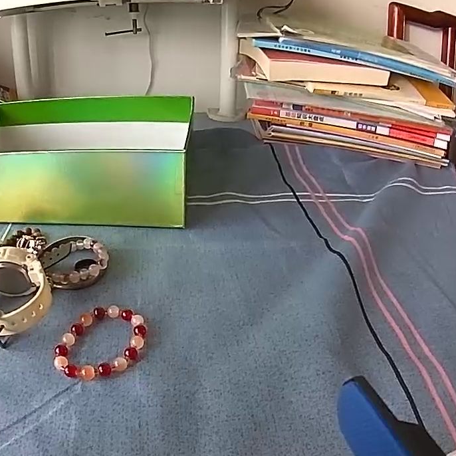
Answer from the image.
The span of the jewelry near (114, 312) from edge to edge is 6 centimeters.
The distance between the lens and the green box near (54, 159) is 33 centimeters.
As far as I can tell, the jewelry near (114, 312) is 27 centimeters from the camera.
